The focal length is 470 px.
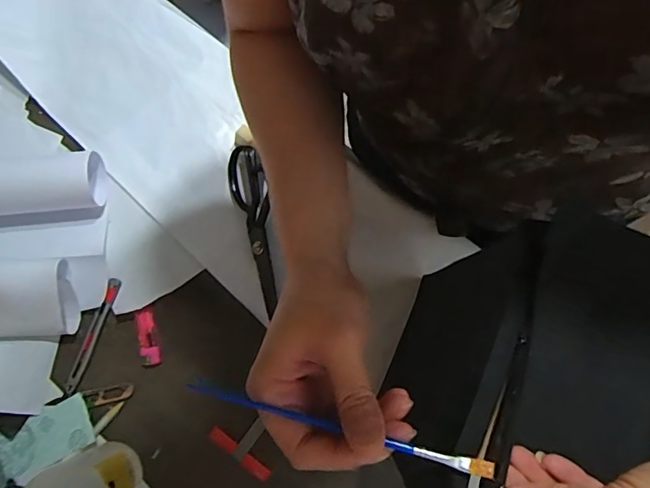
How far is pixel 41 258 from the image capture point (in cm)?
56.1

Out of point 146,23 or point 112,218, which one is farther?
point 146,23

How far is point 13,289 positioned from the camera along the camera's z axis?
21.40 inches

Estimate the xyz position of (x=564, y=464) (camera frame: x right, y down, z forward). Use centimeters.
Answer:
(11.8, 10.9, 23.1)

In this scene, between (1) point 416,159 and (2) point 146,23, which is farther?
(2) point 146,23

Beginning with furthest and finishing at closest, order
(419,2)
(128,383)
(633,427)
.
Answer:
(128,383)
(633,427)
(419,2)

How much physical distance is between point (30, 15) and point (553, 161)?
68.9 centimetres

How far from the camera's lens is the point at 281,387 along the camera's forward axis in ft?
0.836

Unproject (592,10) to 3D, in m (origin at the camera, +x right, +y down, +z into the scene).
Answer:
(0.107, -0.093, 0.186)

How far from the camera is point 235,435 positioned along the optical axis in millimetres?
555

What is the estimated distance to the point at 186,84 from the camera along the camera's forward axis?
65.5 cm

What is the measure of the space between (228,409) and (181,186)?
0.939ft

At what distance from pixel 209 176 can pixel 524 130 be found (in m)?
0.445

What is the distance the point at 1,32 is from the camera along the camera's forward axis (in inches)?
23.84

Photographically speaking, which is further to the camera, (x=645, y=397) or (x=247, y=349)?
(x=247, y=349)

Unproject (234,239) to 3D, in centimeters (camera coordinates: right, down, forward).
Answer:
(-11.7, -0.6, 61.0)

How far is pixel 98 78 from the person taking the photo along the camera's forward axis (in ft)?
2.129

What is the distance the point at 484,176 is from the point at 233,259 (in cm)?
36.6

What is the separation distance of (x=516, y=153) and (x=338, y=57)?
0.126m

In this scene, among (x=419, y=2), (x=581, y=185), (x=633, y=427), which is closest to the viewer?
(x=419, y=2)

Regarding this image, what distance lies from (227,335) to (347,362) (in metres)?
0.378

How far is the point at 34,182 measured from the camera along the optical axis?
0.609 meters

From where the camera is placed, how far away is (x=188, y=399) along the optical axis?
0.564 metres
